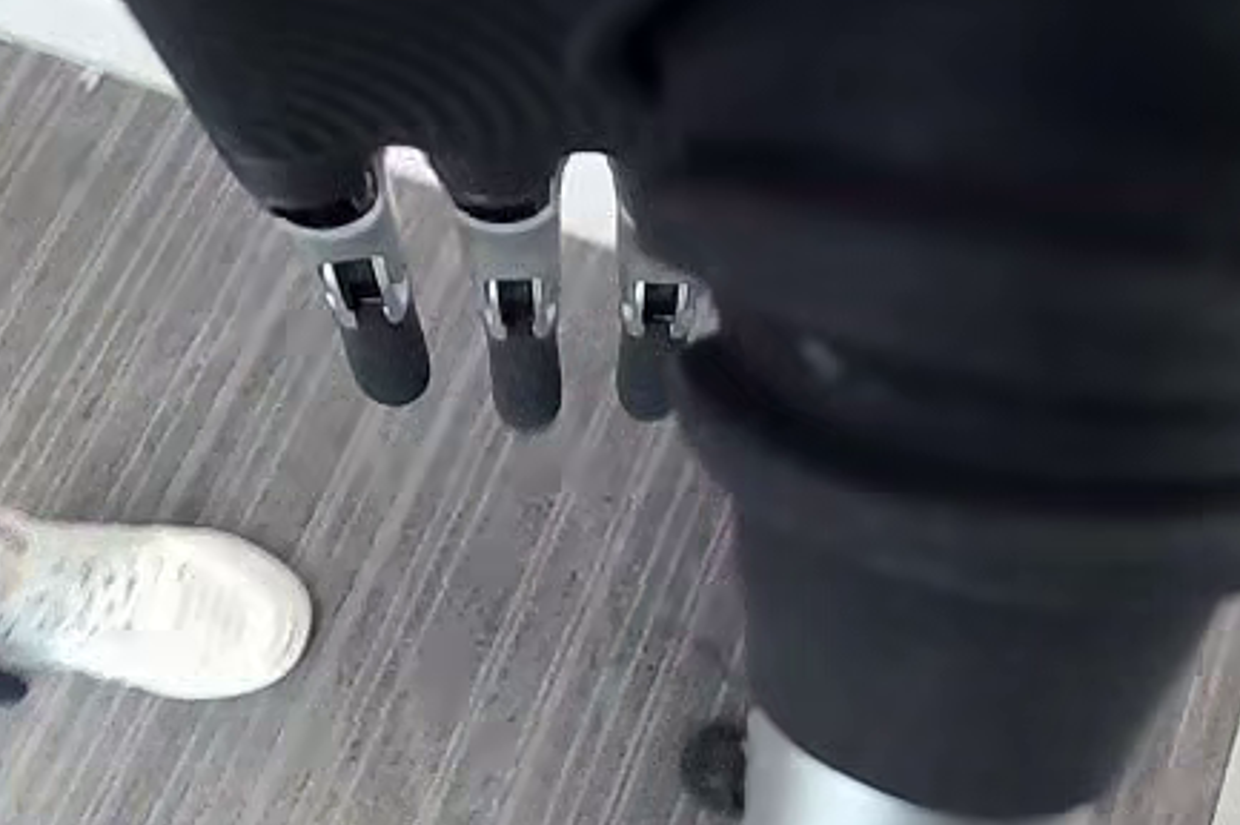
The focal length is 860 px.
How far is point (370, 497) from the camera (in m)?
0.615
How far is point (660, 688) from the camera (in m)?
0.579
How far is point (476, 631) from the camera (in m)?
0.591
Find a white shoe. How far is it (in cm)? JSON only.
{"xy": [167, 611], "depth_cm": 54.5}
